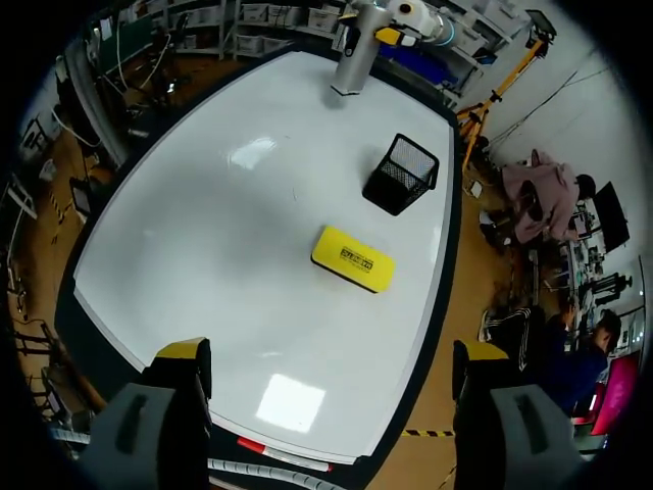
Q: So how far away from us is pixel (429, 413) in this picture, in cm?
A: 97cm
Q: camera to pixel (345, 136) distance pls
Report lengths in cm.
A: 38cm
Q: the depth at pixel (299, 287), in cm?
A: 27cm
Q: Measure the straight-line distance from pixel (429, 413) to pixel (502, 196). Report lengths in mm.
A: 2360mm
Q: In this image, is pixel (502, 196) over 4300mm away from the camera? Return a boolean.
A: False
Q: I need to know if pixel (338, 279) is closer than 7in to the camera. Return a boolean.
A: False
